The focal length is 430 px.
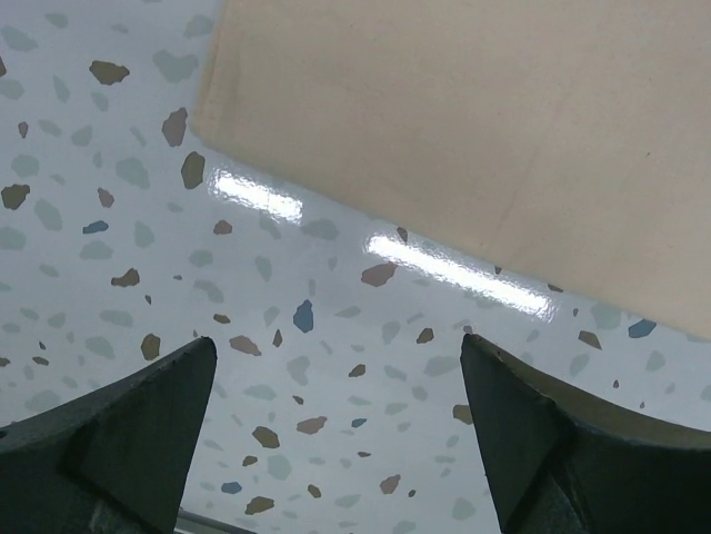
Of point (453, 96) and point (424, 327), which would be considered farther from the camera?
point (424, 327)

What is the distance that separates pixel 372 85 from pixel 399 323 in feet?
0.433

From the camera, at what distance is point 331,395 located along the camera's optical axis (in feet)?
0.921

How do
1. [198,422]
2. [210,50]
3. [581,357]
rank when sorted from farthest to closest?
[581,357] > [210,50] > [198,422]

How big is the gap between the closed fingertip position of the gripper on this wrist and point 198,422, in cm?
5.0

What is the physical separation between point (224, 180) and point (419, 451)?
21.4 centimetres

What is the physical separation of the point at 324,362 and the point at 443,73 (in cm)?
17.6

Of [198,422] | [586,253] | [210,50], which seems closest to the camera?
[198,422]

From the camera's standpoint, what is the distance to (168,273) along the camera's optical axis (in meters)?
0.254

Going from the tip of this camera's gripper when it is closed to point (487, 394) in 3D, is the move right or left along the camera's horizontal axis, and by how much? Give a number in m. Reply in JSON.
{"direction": "right", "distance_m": 0.043}

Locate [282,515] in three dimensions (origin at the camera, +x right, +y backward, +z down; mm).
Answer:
(-60, -324, 185)

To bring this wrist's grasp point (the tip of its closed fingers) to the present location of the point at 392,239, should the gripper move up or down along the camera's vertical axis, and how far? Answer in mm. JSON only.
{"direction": "up", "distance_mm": 41}

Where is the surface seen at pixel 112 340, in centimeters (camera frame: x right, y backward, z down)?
(-15.9, -27.4, 4.5)

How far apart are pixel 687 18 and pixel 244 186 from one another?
22.4 centimetres

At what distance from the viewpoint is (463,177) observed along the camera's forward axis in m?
0.225

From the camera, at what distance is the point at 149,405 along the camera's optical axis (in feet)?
0.324

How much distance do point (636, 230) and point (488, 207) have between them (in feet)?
0.263

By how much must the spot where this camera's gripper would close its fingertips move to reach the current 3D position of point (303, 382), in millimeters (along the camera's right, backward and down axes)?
(-30, -130, 47)

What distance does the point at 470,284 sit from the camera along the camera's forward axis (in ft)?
0.811

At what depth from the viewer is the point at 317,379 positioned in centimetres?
27.7

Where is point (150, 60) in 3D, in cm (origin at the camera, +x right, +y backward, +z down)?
(-10.5, -21.2, -10.4)

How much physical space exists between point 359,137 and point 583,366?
19.1 cm

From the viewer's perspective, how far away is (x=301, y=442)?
11.68 inches

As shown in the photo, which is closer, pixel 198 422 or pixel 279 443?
pixel 198 422

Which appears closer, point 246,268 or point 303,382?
point 246,268

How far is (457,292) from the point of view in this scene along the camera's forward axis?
24.9 cm

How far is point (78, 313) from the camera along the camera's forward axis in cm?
26.7
